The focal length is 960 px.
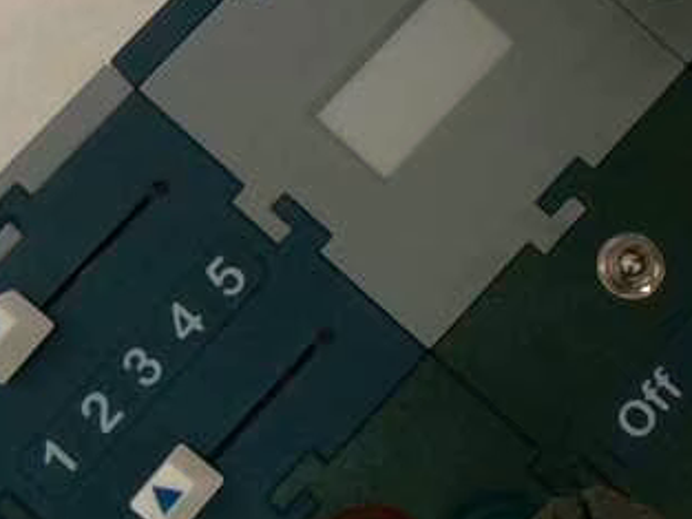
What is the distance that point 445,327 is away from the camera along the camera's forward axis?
24.1 centimetres

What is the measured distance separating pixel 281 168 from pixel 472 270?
0.180ft

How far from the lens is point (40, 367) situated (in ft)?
0.831

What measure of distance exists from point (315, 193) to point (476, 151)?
0.139ft

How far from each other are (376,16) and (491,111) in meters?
0.039

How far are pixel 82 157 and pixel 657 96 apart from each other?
147 mm

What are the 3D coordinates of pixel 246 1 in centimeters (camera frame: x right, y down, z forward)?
(-2.4, -6.6, 26.3)

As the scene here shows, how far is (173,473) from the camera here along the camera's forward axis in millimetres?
230

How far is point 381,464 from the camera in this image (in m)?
0.237

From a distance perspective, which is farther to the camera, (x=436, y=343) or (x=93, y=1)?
(x=93, y=1)

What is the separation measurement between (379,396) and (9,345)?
0.088 metres

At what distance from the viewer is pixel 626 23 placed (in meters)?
0.248

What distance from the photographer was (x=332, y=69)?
25.7cm

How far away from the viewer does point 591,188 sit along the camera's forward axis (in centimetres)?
24.2

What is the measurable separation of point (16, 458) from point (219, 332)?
0.058 metres

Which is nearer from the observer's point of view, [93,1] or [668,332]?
[668,332]

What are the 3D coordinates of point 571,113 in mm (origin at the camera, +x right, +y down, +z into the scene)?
(58, -38, 246)

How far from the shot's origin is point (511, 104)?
0.249 m

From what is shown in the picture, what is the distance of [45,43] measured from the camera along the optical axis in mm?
366

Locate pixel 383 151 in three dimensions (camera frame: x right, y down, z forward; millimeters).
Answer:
(11, -27, 252)
